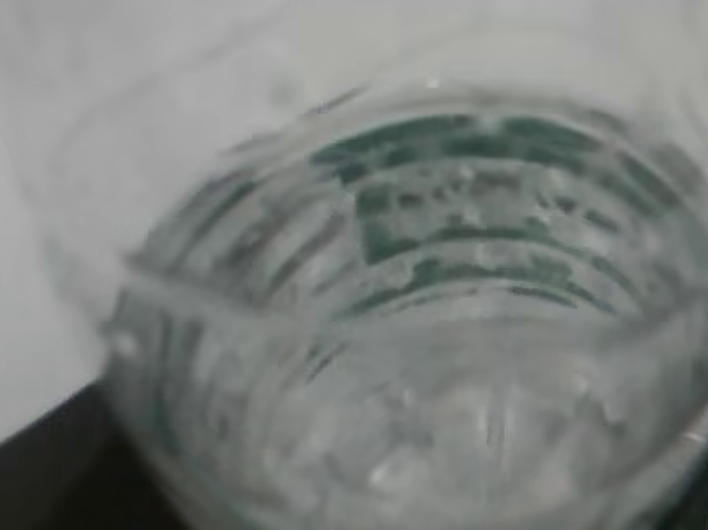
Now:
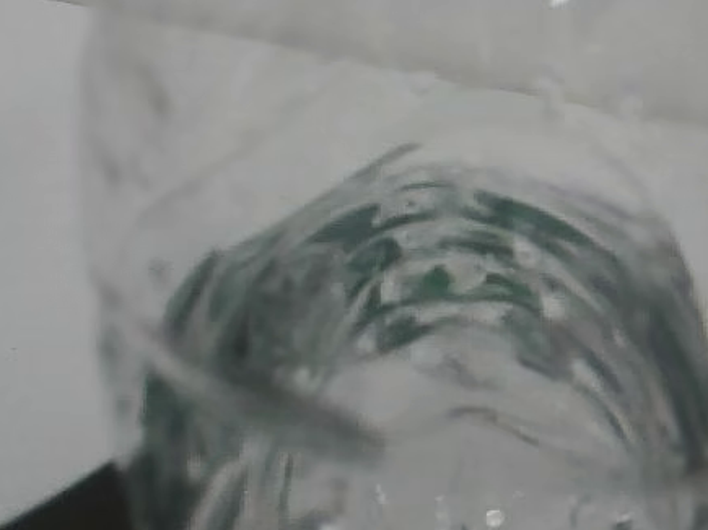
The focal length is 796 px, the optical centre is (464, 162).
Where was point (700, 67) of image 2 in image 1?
out of view
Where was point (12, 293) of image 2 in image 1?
out of view
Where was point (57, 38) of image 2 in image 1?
out of view
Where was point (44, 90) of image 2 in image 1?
out of view
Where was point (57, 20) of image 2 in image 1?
out of view
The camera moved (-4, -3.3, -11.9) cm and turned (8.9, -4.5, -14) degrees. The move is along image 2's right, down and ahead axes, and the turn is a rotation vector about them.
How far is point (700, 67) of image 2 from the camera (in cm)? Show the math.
Match in image 1: out of view, so can't triangulate
Estimated depth: about 45.6 cm
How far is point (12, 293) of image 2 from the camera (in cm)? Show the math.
Match in image 1: out of view, so can't triangulate
Estimated depth: about 32.8 cm
